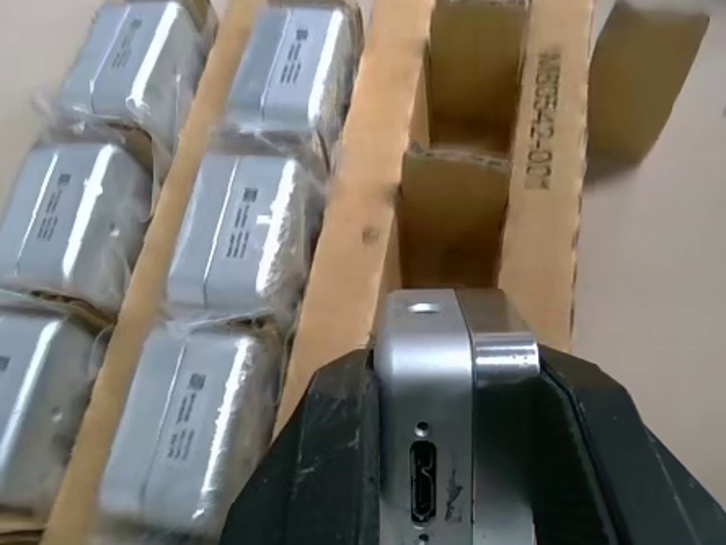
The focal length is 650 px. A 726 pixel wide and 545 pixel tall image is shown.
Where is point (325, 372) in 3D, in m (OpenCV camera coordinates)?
(-0.005, 0.014, 0.092)

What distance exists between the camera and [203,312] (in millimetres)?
134

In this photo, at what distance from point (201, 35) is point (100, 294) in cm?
8.0

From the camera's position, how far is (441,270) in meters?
0.177

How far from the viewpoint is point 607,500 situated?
6.2cm

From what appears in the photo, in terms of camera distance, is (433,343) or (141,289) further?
(141,289)

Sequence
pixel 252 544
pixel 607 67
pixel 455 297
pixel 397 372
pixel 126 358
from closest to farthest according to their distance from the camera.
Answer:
1. pixel 252 544
2. pixel 397 372
3. pixel 455 297
4. pixel 126 358
5. pixel 607 67

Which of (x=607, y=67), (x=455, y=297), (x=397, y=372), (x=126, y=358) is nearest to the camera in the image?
(x=397, y=372)

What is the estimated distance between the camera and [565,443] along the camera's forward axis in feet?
0.241

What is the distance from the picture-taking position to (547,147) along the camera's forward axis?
15.7 cm

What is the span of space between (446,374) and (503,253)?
6.8 centimetres

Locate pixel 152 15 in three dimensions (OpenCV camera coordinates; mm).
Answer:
(-56, -68, 178)

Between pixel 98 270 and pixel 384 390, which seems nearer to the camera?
pixel 384 390

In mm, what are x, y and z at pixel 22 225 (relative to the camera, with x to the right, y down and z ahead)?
(-78, -10, 150)

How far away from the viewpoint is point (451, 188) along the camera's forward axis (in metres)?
0.154

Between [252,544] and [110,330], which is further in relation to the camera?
[110,330]

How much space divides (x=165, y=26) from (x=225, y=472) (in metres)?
0.119

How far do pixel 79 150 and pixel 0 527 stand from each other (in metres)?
0.086

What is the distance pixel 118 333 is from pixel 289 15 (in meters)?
0.091

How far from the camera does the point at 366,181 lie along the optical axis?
0.157 m

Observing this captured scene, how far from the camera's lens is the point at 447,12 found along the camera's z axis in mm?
171

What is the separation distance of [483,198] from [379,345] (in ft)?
0.246

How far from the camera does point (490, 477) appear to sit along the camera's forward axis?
87 millimetres
